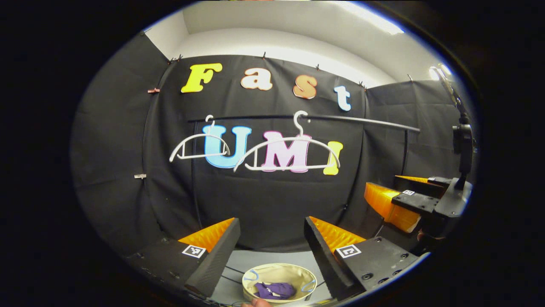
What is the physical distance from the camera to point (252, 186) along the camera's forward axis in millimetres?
905

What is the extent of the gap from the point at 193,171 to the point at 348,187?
3.820 ft

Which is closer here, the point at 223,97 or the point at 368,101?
the point at 223,97

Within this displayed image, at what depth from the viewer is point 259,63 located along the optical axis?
848 millimetres

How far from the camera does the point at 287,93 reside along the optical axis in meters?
0.90

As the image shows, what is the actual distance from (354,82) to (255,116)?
46.37 inches

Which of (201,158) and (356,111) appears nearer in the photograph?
(201,158)

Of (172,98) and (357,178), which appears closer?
(172,98)

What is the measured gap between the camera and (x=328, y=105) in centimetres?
94.2

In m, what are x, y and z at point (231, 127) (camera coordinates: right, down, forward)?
(-0.269, -0.211, 0.856)

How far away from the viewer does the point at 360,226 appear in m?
0.90

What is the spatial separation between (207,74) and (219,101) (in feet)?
1.01

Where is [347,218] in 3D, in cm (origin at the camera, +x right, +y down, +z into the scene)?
(72.6, 69.1, 103.7)

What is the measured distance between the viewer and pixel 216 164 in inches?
33.87

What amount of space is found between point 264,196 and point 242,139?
0.47 m

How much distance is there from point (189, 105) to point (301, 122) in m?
0.82

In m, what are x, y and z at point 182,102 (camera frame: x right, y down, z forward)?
(-0.661, -0.444, 0.769)

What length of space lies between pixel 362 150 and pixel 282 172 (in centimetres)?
74.5

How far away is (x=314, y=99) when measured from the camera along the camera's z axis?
3.048ft

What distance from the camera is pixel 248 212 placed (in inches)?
36.07

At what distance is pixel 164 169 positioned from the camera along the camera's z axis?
79.4 centimetres
